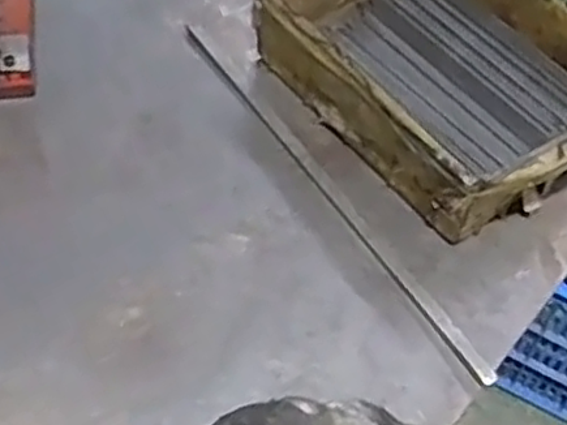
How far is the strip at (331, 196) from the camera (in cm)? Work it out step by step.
Edge pixels: (186, 24), (491, 385)
True span ≈ 33.2 cm
Span in pixels = √((491 - 186)² + (385 - 24)²) = 473 px
Focal length ≈ 850 px
Depth = focal length · true span / span in pixels = 850 · 33.2 / 473 = 59.7 cm
